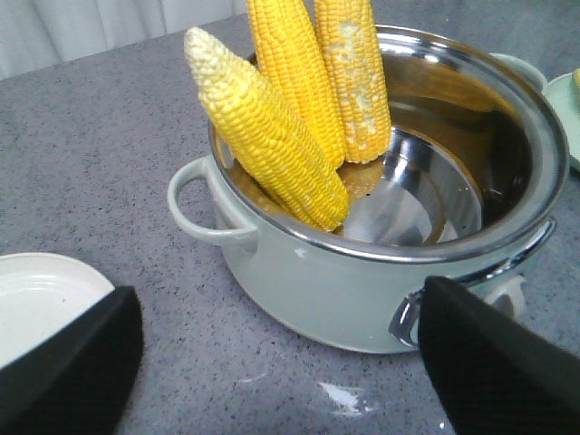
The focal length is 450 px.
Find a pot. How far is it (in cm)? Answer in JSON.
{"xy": [454, 204], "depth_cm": 37.1}
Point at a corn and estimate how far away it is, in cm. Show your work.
Pixel: (268, 140)
Edge pixels: (233, 152), (289, 106)
Apparent size = √((289 − 233)² + (152 − 106)²) = 72 px
Physical size ≈ 4.4 cm
Distance from the camera = focal length × physical size / apparent size = 450 × 4.4 / 72 = 27.5 cm
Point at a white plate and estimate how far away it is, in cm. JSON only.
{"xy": [47, 289], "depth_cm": 36.1}
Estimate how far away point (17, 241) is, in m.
0.408
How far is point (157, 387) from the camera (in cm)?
32.4
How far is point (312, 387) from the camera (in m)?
0.324
